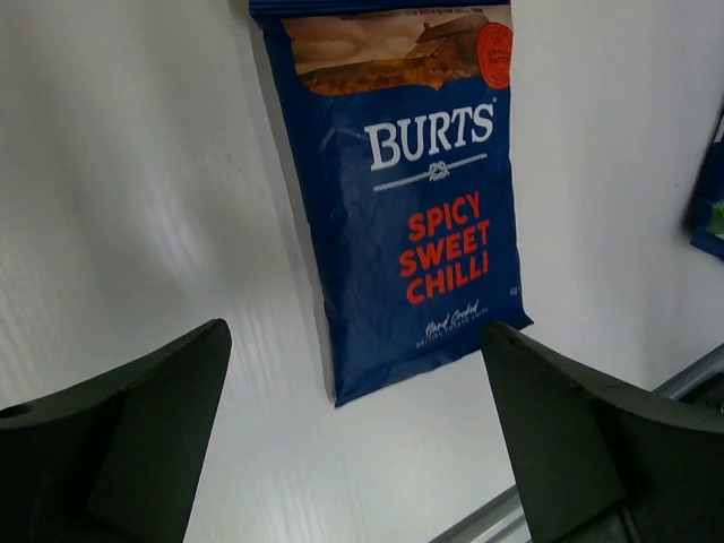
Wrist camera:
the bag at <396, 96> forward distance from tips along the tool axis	9.6cm.
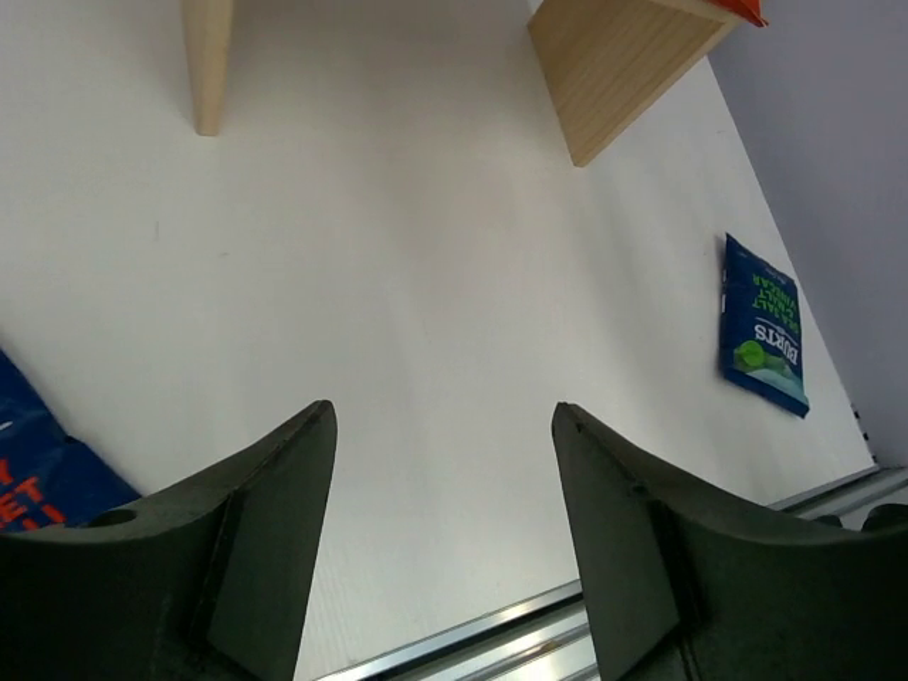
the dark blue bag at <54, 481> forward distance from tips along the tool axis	5.3cm.
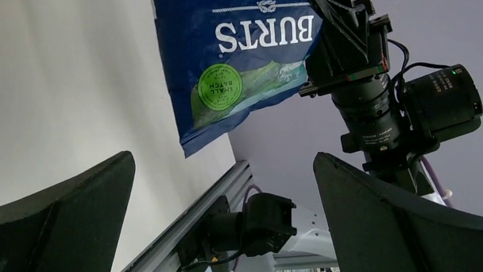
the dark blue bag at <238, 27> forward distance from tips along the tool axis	9.2cm.
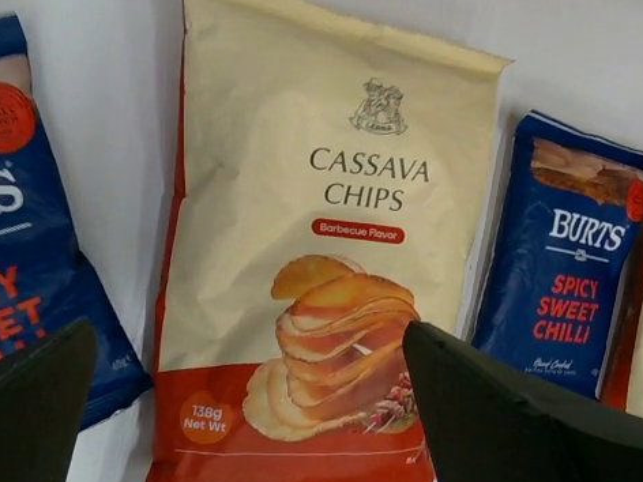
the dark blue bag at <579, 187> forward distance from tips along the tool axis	18.8cm.
